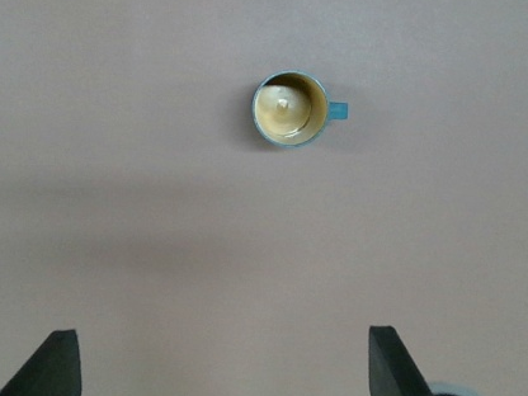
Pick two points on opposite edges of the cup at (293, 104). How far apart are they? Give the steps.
True size ≈ 9.1 cm
Edge pixels: (274, 74), (315, 137)
Apparent size = √((315 − 274)² + (137 − 74)²) = 75 px
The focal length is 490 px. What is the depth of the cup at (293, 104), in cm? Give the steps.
Distance from the camera = focal length × true size / apparent size = 490 × 9.1 / 75 = 59.5 cm
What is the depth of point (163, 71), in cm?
60.2
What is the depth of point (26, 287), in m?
0.63
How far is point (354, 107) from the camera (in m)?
0.62
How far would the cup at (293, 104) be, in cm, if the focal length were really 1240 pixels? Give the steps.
Distance from the camera = focal length × true size / apparent size = 1240 × 9.1 / 75 = 150.5 cm
